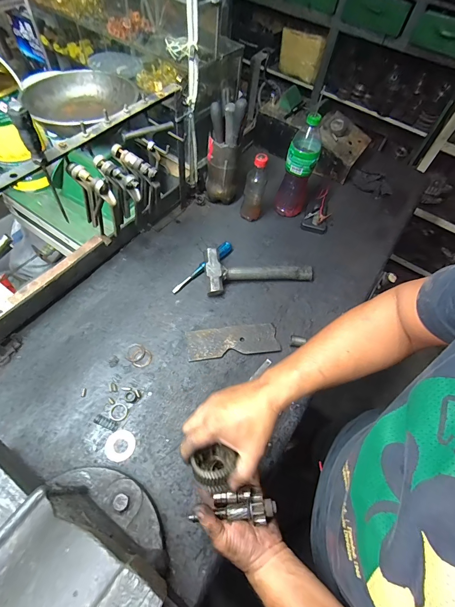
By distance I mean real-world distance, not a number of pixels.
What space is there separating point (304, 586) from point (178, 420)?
31.5 cm

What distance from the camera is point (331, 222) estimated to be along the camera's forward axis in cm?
89.2

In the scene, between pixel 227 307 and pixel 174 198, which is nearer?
pixel 227 307

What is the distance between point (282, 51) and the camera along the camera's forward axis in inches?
64.81

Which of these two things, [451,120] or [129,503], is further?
[451,120]

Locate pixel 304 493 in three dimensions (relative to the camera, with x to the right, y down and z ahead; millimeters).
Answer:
(256, 629, 1012)

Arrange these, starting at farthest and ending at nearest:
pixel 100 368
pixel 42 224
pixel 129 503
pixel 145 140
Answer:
pixel 42 224 > pixel 100 368 > pixel 145 140 > pixel 129 503

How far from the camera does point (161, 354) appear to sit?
0.663m

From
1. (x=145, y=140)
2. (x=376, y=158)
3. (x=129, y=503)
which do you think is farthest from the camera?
(x=376, y=158)

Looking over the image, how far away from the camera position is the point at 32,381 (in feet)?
2.020

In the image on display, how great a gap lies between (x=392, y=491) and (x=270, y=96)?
3.730 ft

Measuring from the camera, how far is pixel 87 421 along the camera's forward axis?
0.582 metres

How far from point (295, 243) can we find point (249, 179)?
8.47 inches

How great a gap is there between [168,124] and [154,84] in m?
0.398

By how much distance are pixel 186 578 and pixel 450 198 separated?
1782mm

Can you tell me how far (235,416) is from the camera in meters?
0.408

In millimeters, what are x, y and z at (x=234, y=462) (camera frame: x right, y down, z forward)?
(9, 217, 417)

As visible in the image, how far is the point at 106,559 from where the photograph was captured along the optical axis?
28.4 centimetres

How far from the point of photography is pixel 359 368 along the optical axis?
43.0 centimetres

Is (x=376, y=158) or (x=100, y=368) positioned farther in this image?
(x=376, y=158)

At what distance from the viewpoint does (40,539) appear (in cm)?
32.2

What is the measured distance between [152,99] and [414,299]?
571 mm

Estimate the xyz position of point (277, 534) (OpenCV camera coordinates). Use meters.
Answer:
(0.074, 0.336, 0.446)
